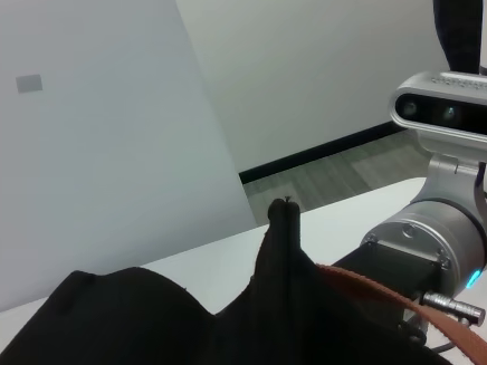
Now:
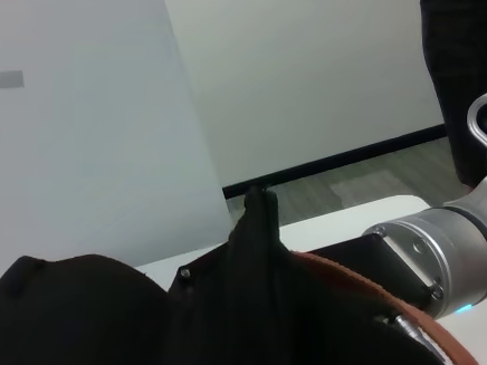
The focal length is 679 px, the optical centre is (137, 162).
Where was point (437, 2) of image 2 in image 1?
out of view
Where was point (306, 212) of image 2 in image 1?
[328, 192]
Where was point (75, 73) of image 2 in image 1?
[91, 74]
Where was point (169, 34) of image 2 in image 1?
[180, 31]
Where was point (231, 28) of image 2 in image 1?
[244, 12]
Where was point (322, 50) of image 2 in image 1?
[337, 29]
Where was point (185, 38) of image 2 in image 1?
[199, 25]
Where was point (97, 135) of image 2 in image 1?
[115, 133]
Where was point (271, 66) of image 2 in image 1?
[287, 48]
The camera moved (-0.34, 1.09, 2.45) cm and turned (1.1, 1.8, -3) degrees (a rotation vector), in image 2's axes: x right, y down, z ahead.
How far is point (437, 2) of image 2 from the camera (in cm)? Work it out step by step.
Same point in image 1: out of view, so can't triangulate
Depth by eye ≈ 110.7 cm
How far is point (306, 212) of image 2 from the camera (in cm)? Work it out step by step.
Same point in image 1: (328, 192)
Lens distortion: small
Corrected for the turn = (328, 192) rotated by (-1.1, -1.8, 3) degrees = (303, 214)
Disparity in x = 303 - 306 = -3 px, too small to triangulate
Depth by eye ≈ 271.7 cm
